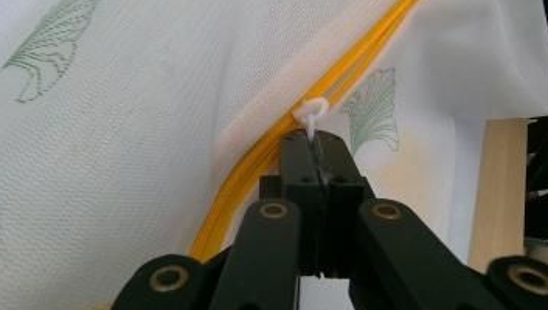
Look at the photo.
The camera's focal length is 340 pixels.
* **viewer distance to the spot at pixel column 50, row 208:** 3.6 inches
* **Euclidean the spot at pixel column 41, row 89–the spot at pixel column 311, row 172:** 3.3 inches
* **true distance the spot at pixel column 247, row 0 to the spot at pixel column 241, row 253:** 3.7 inches
* **depth reading for the spot at pixel column 213, row 67:** 4.2 inches
* **camera range to the spot at pixel column 41, row 89:** 3.9 inches
* **the spot at pixel column 213, row 67 to the spot at pixel column 50, row 208 dist:** 2.4 inches
* **camera range to the spot at pixel column 114, row 87:** 4.2 inches
* **depth at the spot at pixel column 311, row 172:** 3.4 inches
